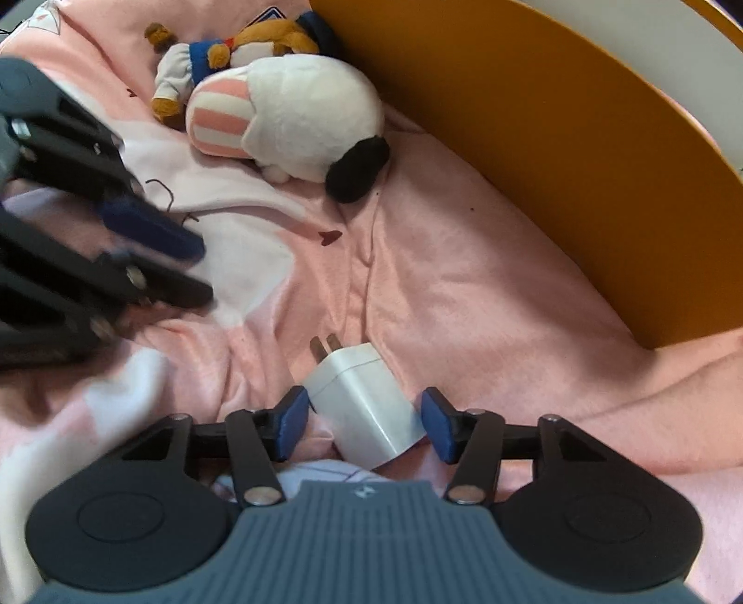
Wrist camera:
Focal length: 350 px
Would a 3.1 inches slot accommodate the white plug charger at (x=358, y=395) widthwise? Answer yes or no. yes
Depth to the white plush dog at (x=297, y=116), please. approx. 15.3 centimetres
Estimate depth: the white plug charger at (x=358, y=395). approx. 14.8 centimetres
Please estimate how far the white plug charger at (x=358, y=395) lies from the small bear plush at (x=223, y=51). approx. 21.5 centimetres
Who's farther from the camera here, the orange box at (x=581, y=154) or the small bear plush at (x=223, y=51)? the small bear plush
